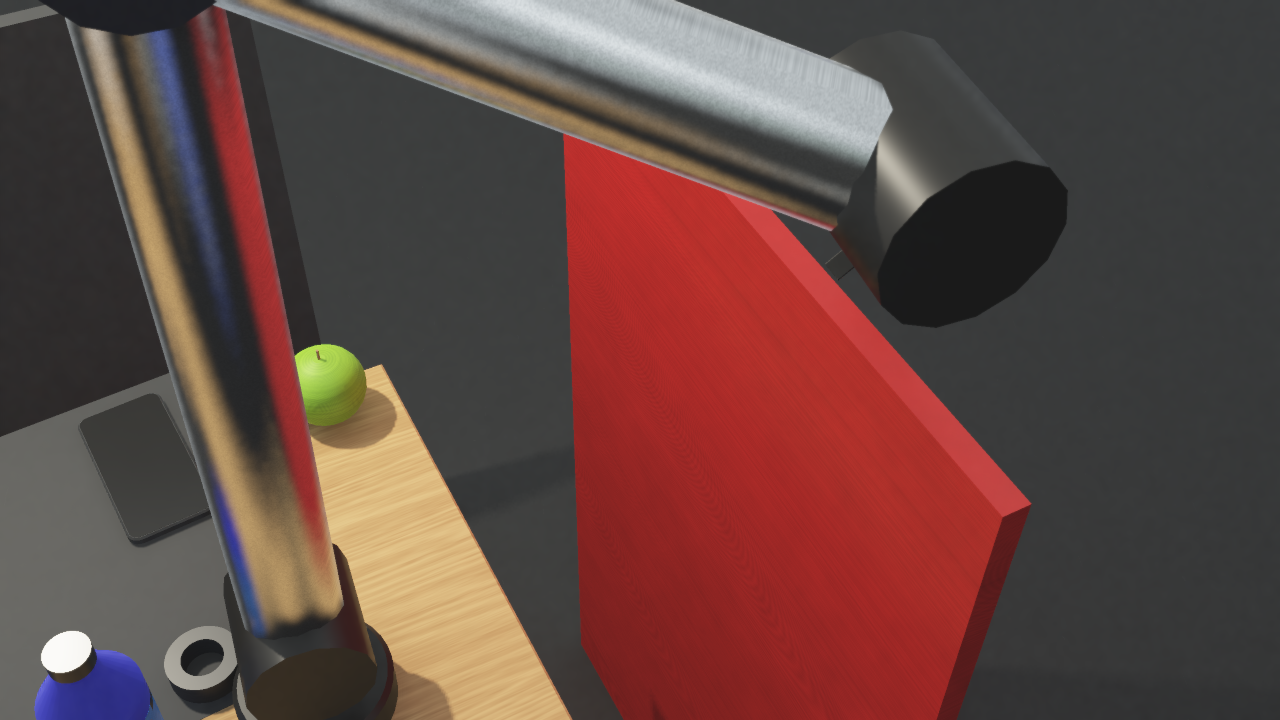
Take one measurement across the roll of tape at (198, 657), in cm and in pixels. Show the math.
Physical size ≈ 5.8 cm
Edge pixels: (193, 629), (208, 701)
Size in pixels = √((208 - 193)² + (701 - 629)²) = 74 px
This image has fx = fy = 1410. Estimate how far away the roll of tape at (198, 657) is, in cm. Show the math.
Distance = focal length · physical size / size in pixels = 1410 · 5.8 / 74 = 110.5 cm
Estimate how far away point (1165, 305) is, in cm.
226.7
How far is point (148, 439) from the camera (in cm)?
121.4
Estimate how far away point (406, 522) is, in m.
1.17
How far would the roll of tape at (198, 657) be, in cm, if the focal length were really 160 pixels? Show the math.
Distance = focal length · physical size / size in pixels = 160 · 5.8 / 74 = 12.5 cm
